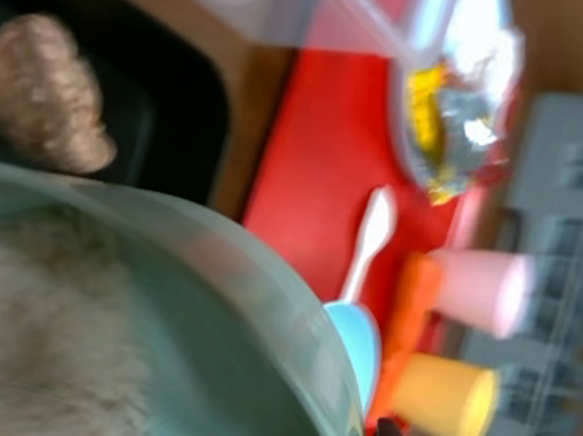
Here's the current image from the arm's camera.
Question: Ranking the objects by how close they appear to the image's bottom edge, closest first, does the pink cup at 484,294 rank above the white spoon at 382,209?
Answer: Yes.

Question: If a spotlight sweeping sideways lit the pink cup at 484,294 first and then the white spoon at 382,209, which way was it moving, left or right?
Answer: Left.

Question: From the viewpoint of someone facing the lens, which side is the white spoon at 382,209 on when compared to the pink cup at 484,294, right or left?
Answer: Right.

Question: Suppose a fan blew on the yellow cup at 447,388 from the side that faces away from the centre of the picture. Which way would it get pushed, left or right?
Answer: Left.

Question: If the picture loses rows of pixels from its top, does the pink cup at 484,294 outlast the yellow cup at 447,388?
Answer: No.

